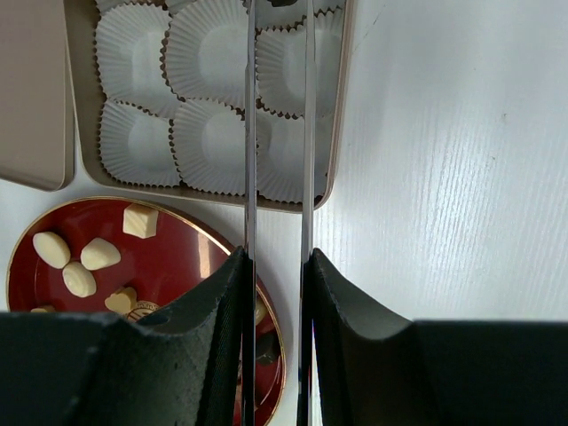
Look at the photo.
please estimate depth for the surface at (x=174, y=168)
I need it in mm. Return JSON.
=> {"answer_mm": 280}
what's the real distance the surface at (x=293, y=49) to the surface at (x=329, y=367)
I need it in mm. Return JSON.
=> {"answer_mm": 229}
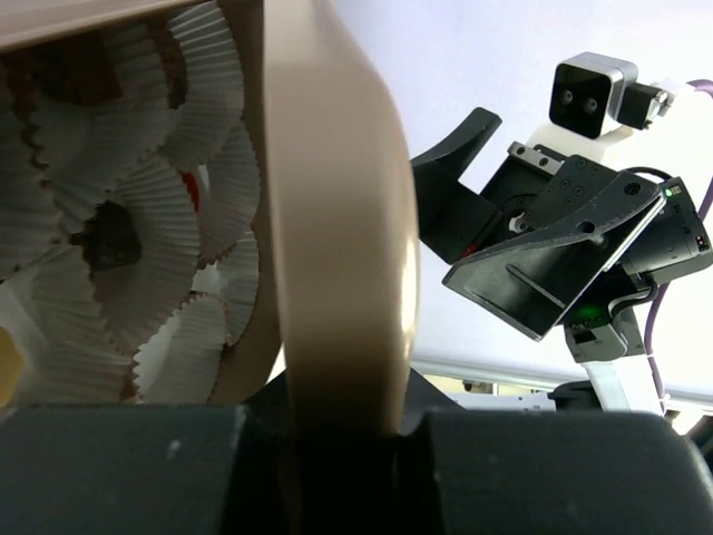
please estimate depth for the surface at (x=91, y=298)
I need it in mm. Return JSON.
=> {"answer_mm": 137}
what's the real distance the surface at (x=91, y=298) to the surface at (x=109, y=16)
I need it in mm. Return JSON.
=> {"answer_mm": 81}
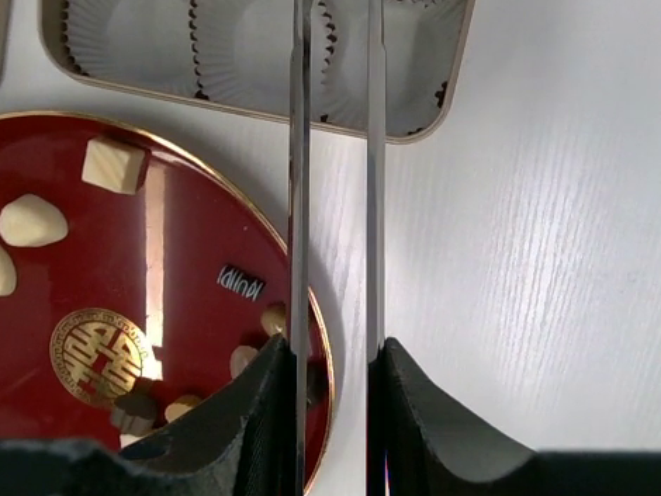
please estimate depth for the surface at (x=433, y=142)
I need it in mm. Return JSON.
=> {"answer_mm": 291}
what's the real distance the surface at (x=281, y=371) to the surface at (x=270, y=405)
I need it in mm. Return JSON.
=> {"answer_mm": 17}
